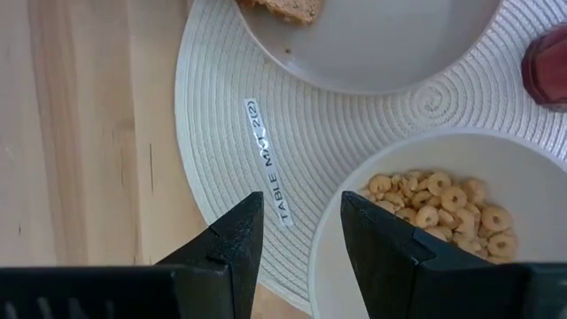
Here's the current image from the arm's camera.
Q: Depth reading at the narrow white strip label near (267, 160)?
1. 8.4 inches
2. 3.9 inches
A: 1
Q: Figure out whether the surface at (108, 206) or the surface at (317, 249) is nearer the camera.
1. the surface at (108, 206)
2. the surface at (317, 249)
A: 2
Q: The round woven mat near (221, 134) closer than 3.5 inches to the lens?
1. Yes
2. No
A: 2
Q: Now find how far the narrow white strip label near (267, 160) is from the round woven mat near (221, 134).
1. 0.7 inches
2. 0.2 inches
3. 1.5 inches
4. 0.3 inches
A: 3
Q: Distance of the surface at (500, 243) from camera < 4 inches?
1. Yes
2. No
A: 2
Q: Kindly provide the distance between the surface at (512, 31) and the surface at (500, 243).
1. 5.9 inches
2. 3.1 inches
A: 1
